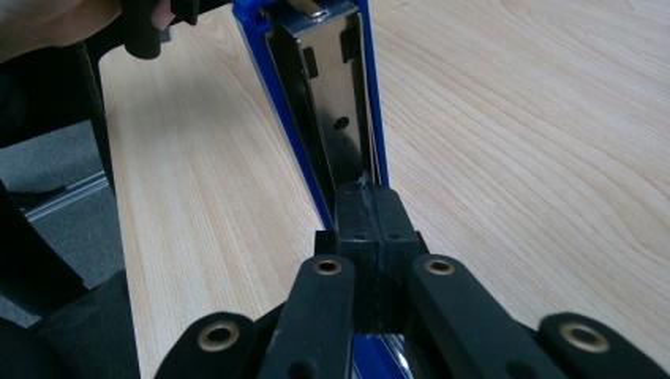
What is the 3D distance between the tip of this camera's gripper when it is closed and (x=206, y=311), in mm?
107

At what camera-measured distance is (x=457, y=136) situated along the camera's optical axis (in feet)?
0.71

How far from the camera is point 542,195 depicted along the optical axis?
18.0 cm

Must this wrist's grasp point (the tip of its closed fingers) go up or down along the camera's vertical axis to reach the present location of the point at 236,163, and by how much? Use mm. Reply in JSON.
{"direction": "up", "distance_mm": 24}

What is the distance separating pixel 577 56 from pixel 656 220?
14.2 cm

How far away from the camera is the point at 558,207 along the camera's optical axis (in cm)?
17.3

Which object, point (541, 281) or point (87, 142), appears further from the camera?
point (87, 142)

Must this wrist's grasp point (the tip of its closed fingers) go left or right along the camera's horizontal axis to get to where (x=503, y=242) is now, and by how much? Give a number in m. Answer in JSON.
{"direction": "right", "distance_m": 0.073}

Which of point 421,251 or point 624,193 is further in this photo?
point 624,193

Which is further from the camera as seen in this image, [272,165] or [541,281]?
[272,165]

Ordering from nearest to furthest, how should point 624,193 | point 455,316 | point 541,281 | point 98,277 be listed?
point 455,316
point 541,281
point 624,193
point 98,277

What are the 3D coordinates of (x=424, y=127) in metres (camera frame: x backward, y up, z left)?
(-0.226, 0.041, -0.059)

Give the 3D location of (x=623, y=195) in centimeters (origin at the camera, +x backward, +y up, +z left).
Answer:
(-17.2, -0.3, -14.6)

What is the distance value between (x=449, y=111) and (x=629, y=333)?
0.497 feet

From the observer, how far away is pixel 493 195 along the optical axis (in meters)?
0.18

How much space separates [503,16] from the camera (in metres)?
0.30

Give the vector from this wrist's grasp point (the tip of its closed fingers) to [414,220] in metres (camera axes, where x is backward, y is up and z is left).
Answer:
(-0.071, -0.010, -0.034)

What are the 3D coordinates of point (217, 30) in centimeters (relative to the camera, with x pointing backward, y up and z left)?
(-37.4, 17.3, 12.8)

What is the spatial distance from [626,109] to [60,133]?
1.85 meters

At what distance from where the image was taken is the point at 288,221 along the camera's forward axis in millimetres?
196

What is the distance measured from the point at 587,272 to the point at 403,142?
0.386 feet

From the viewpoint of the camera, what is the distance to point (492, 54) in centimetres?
26.4

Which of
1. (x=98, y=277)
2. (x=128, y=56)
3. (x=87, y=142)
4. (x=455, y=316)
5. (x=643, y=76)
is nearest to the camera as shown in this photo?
(x=455, y=316)

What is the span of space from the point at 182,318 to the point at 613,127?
262 millimetres

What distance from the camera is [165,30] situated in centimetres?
39.6

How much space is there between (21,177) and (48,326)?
1408 millimetres

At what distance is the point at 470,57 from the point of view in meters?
0.27
